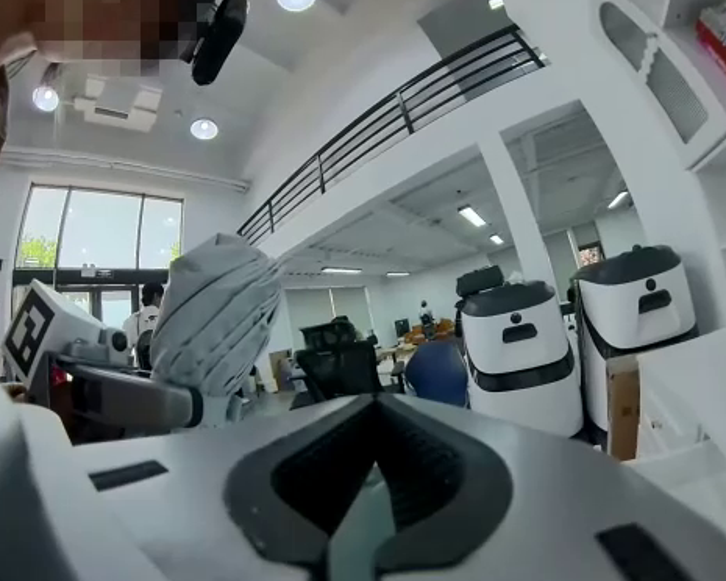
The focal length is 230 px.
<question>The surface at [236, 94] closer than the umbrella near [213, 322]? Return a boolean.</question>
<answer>False</answer>
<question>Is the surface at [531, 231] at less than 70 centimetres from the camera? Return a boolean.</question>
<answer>False</answer>
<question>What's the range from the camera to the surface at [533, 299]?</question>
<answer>95.6 centimetres</answer>
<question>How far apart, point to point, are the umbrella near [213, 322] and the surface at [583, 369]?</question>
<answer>158.6 centimetres</answer>
